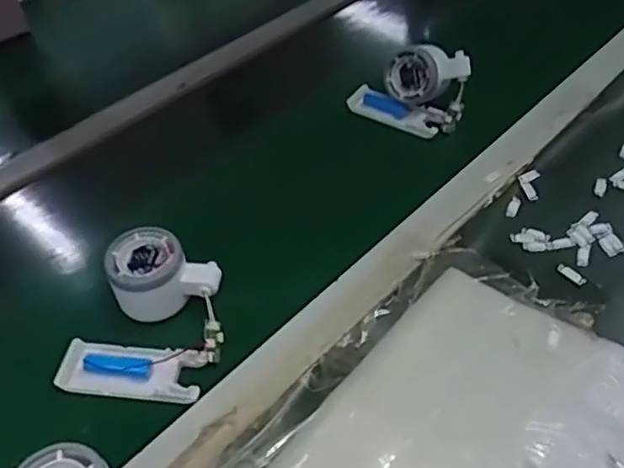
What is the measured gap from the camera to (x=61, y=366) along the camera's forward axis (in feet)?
1.465

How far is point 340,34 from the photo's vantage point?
702mm

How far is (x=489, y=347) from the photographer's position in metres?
0.452

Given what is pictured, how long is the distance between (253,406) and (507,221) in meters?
0.280

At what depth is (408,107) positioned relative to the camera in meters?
0.644

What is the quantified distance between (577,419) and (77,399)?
0.346 metres

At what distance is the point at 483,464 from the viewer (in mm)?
393

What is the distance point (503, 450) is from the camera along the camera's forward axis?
0.401 metres

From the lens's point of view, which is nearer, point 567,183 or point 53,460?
point 53,460

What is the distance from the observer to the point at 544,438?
0.406 metres

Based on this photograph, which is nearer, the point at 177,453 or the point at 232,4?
the point at 177,453

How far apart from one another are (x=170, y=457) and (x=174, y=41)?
128.3 cm

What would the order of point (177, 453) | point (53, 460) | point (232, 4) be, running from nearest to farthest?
point (53, 460), point (177, 453), point (232, 4)

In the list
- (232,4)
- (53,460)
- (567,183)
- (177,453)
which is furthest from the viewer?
(232,4)

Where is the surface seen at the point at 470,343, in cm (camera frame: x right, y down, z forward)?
(11.7, 8.1, 45.4)

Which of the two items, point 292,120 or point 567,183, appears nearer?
point 567,183

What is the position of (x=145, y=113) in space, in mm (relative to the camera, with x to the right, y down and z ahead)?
(-181, -131, 666)

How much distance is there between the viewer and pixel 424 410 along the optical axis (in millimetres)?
413

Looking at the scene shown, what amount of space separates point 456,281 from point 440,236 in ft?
0.156

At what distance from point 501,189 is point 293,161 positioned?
231mm

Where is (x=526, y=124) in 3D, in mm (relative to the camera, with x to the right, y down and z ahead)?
(218, -111, 620)

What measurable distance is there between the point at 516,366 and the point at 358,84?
1.214 ft

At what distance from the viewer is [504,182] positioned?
0.576 meters
